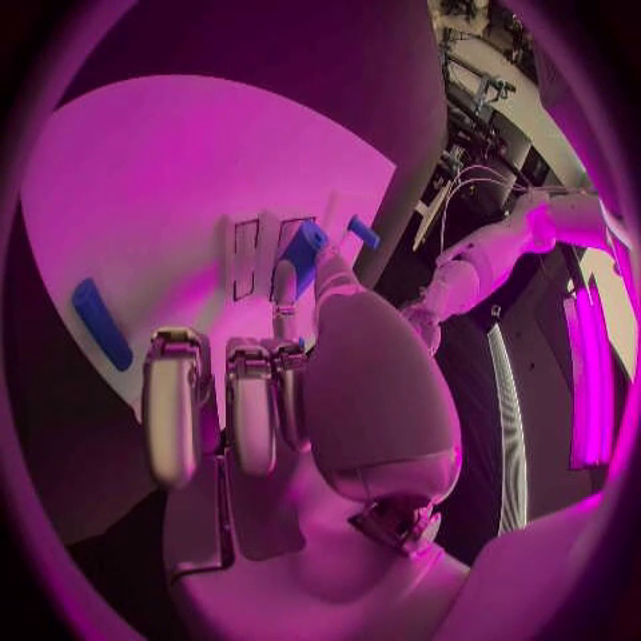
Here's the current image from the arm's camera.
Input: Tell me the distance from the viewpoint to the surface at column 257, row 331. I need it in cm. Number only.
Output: 20.5
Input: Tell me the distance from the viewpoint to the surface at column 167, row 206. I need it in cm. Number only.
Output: 6.8
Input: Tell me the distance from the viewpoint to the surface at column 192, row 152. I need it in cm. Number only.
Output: 6.4
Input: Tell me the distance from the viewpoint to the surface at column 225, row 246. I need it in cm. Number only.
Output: 11.4
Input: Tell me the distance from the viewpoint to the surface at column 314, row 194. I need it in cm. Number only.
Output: 15.2
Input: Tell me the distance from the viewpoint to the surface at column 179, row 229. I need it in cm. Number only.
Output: 8.0
